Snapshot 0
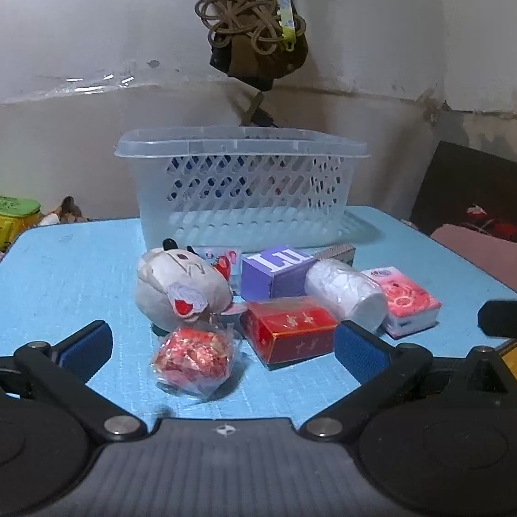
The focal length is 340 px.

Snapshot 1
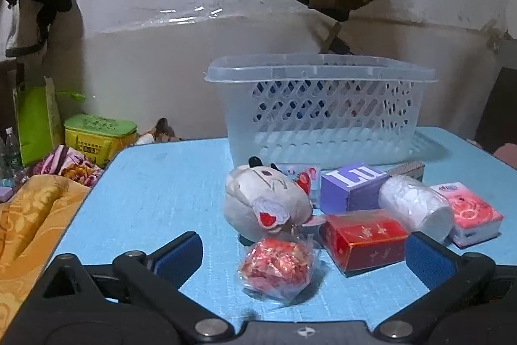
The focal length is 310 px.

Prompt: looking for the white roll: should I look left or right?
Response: right

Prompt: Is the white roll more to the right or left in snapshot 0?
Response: right

